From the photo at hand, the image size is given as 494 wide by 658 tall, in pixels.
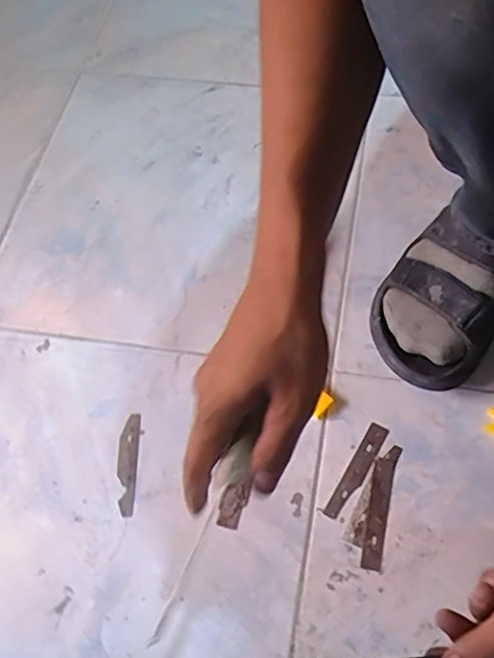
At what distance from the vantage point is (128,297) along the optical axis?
65.4 cm

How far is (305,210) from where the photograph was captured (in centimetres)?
36.1

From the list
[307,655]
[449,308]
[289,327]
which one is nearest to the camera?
[289,327]

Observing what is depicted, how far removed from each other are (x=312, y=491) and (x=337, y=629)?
11.3 cm

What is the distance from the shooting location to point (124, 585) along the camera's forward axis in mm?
518

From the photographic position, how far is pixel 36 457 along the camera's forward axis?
1.897 ft

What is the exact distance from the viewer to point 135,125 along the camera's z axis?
2.520 feet

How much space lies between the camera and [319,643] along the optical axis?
47.8cm

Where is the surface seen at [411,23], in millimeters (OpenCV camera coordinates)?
(68, -127, 248)

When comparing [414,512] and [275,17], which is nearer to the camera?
[275,17]

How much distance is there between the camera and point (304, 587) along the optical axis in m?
0.50

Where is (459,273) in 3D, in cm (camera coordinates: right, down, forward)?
(20.0, -5.2, 55.6)

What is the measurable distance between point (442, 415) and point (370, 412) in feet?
0.22

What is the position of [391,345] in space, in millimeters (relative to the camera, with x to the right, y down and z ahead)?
(138, 16, 565)

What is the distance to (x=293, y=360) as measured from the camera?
0.35m

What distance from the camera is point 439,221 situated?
1.903 ft

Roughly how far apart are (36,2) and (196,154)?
372 mm

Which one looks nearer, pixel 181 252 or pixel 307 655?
pixel 307 655

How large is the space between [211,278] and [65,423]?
20.9cm

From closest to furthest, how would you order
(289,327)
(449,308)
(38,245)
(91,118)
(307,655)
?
(289,327) < (307,655) < (449,308) < (38,245) < (91,118)

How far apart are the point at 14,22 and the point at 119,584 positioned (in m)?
0.76

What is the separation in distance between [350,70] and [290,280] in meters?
0.16

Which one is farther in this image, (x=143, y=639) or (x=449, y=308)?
(x=449, y=308)
